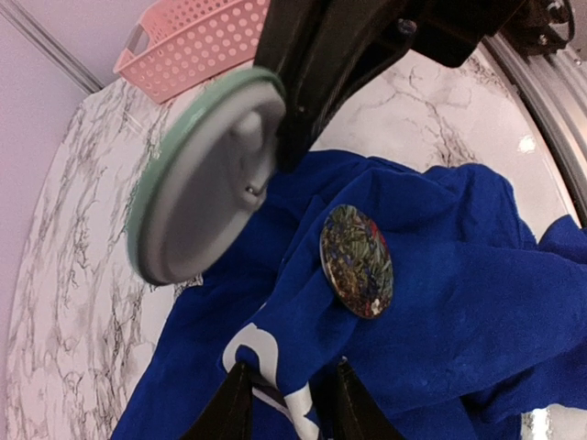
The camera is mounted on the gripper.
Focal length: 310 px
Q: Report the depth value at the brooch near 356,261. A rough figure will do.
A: Approximately 11 centimeters
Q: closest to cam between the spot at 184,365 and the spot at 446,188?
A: The spot at 446,188
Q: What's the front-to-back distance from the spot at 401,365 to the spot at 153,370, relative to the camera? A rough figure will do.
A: Approximately 12 centimeters
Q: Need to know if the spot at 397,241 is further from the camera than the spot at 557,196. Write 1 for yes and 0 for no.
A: 0
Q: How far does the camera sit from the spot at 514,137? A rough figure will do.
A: Approximately 20 centimeters
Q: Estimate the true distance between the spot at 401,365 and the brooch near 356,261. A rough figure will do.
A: Approximately 4 centimeters
